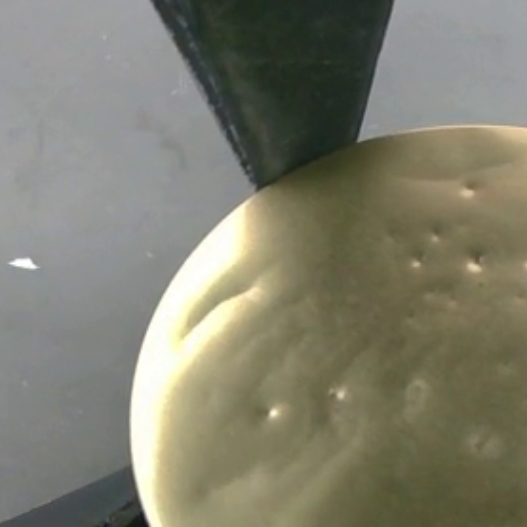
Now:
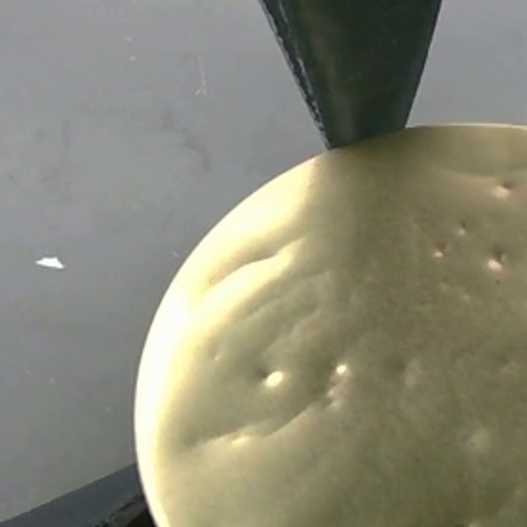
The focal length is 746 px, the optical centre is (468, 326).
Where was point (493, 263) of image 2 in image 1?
[472, 266]
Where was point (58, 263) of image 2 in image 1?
[31, 264]
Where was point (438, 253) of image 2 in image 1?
[416, 264]
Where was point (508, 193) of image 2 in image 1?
[474, 193]
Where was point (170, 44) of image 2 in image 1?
[147, 43]
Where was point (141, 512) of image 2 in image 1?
on the gripper
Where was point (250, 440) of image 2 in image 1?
moved
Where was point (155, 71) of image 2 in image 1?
[131, 70]
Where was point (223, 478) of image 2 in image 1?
moved
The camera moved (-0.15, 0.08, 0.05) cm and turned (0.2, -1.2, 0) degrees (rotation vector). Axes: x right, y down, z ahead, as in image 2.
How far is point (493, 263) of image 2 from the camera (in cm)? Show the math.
Same point in image 1: (472, 266)
Lens distortion: small
With the camera's turn undone = (472, 266) rotated by (-0.2, 1.2, 0) degrees = (488, 269)
Shift in y = 269 - 263 = 6 px, too small to triangulate
Estimated depth ~ 9.6 cm
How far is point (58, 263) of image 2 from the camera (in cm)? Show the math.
Same point in image 1: (31, 264)
Lens distortion: small
With the camera's turn undone = (31, 264) rotated by (-0.2, 1.2, 0) degrees = (52, 267)
Shift in x = 52 - 58 = -6 px, too small to triangulate
Estimated depth ~ 17.5 cm
